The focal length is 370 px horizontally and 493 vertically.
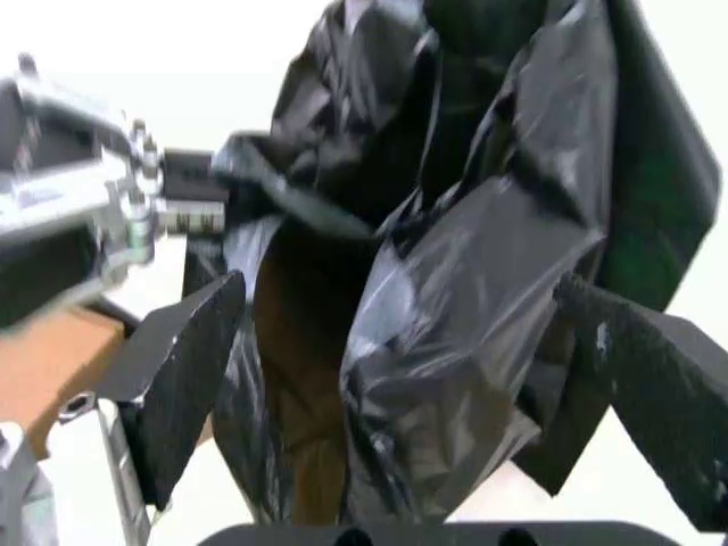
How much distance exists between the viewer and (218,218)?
0.173 m

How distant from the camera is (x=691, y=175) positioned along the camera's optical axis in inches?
9.23

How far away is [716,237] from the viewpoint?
0.900 feet

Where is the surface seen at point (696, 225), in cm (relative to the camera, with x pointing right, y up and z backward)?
(22.1, 2.4, -24.0)

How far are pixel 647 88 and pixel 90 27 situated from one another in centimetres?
58.6

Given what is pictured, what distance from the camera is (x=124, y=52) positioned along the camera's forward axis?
0.452 m

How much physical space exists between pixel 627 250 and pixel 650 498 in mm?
235

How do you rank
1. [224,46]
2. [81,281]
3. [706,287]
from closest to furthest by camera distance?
[81,281]
[706,287]
[224,46]

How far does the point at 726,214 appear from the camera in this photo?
268 mm

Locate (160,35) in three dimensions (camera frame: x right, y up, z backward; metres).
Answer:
(-0.227, 0.204, -0.420)

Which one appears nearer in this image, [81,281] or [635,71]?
[81,281]

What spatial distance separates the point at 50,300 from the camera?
0.454ft

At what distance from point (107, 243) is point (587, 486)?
0.464m

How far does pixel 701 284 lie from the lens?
288mm

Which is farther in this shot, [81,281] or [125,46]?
[125,46]

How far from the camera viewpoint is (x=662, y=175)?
240 millimetres

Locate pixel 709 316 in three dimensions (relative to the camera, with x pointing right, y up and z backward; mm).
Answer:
(279, -26, -292)

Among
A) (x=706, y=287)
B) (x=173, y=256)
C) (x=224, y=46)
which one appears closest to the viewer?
(x=706, y=287)

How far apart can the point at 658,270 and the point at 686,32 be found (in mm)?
118

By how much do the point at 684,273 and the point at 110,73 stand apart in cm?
61.7

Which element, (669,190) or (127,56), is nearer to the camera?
(669,190)

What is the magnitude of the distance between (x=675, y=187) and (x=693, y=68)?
64 mm

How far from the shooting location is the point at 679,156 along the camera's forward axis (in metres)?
0.234
